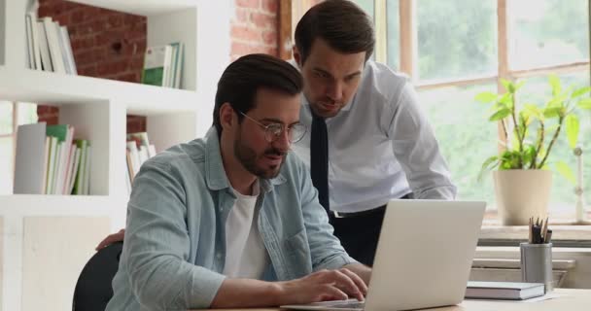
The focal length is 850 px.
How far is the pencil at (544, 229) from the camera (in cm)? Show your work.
Edge pixels: (546, 217), (543, 242)
Physical span across the line of sight ≈ 5.7 cm
Span in the image = √((546 − 543)² + (242 − 217)²) = 25 px
Distance = focal length × physical span ÷ span in the image = 850 × 5.7 ÷ 25 = 193.8 cm
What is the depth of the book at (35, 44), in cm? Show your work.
Edge pixels: (30, 12), (35, 69)
Physical span across the line of sight ≈ 24.4 cm
Span in the image = √((35 − 30)² + (69 − 12)²) = 57 px
Distance = focal length × physical span ÷ span in the image = 850 × 24.4 ÷ 57 = 363.9 cm
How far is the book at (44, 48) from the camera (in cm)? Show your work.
Edge pixels: (40, 19), (48, 71)
Physical span across the line of sight ≈ 22.5 cm
Span in the image = √((48 − 40)² + (71 − 19)²) = 53 px
Distance = focal length × physical span ÷ span in the image = 850 × 22.5 ÷ 53 = 360.8 cm
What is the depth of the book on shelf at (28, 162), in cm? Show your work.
Edge pixels: (33, 123), (29, 194)
Physical span across the line of sight ≈ 30.2 cm
Span in the image = √((33 − 29)² + (194 − 123)²) = 71 px
Distance = focal length × physical span ÷ span in the image = 850 × 30.2 ÷ 71 = 361.5 cm
